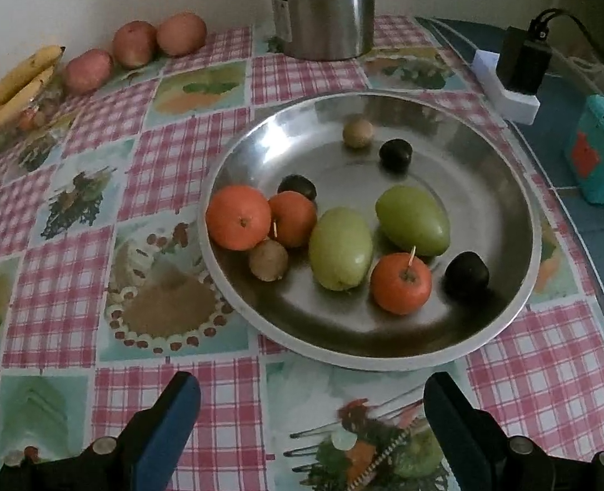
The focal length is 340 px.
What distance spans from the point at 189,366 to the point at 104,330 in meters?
0.077

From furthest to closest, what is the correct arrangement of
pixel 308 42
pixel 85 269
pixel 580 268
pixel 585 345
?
pixel 308 42
pixel 85 269
pixel 580 268
pixel 585 345

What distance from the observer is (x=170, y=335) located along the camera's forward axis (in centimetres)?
20.5

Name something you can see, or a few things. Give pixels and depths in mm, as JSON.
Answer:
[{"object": "steel plate", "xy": [500, 204], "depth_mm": 219}]

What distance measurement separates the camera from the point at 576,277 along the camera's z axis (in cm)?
19.9

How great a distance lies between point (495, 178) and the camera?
0.227 meters

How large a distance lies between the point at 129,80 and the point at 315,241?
1.344 ft

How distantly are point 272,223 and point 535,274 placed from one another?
16.5cm

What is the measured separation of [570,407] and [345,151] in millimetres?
255

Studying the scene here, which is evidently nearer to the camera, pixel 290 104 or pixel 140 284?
pixel 140 284

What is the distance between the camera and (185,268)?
9.09 inches

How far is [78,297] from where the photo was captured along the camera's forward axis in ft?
0.746

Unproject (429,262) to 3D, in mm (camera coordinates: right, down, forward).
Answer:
(84, 10, 215)

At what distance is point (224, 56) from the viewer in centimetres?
40.0

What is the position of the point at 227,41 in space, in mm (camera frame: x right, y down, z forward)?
(-110, -305, 432)

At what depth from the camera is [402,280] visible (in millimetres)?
180

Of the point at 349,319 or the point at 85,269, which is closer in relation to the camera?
the point at 349,319

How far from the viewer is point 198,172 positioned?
0.280 meters
